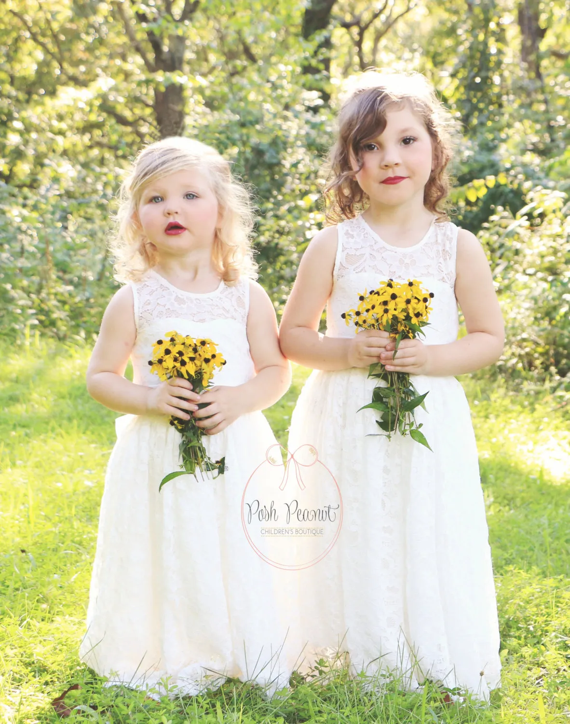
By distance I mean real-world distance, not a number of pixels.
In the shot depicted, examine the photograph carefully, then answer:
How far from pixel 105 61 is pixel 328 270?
13.1 m

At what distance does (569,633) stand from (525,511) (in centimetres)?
122

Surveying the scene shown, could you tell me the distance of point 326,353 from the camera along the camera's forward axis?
97.3 inches

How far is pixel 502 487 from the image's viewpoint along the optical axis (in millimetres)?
4363

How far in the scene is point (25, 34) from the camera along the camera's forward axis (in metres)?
13.4

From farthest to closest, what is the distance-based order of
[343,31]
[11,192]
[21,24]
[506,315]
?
[343,31], [21,24], [11,192], [506,315]

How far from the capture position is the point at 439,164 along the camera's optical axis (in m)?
2.59

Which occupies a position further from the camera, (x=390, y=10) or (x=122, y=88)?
(x=390, y=10)

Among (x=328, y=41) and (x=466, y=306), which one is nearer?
(x=466, y=306)

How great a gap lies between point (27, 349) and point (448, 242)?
481cm

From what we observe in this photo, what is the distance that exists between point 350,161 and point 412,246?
1.15 feet

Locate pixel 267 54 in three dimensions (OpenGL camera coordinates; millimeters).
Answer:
(-309, 5397, -13281)

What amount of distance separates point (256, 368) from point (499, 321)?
835 millimetres

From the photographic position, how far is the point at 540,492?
14.2ft

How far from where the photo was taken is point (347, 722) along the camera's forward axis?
2232 mm

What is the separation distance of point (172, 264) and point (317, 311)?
513 millimetres

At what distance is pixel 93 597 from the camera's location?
2.55 metres

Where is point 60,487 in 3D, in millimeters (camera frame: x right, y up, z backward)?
(-1198, -671, -4039)

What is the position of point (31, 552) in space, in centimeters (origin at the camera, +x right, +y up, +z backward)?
(-115, -86, -342)

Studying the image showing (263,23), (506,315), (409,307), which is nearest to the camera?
(409,307)

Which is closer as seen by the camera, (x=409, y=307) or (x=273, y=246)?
(x=409, y=307)

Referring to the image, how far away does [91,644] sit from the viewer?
253 cm

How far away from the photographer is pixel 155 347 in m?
2.28
